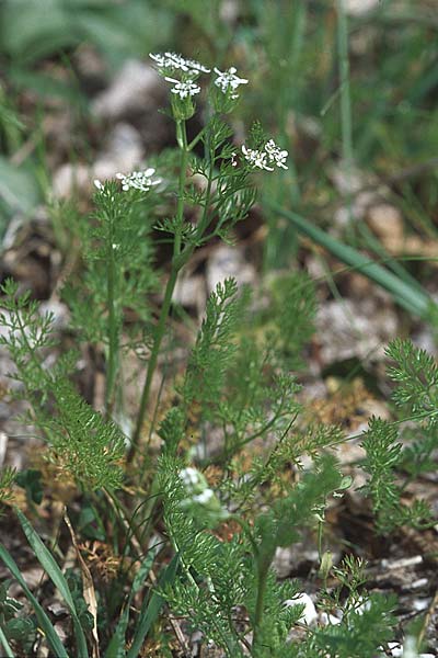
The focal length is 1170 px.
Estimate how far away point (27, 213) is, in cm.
50.9
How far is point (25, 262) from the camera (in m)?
0.502
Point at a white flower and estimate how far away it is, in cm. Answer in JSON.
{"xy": [177, 63], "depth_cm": 31.9}
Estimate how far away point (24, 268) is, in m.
0.500
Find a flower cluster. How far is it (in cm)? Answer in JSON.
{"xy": [193, 72], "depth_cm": 32.0}
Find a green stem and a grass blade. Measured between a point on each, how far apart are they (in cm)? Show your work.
Green stem: pixel (168, 288), depth ≈ 33.9 cm
Grass blade: pixel (365, 265), depth ≈ 39.7 cm
Offset across the image ≈ 6.5 cm
Depth offset = 39.7 − 33.9 = 5.8 cm
Total distance = √(offset across the image² + depth offset²) = √(6.5² + 5.8²) = 8.7 cm
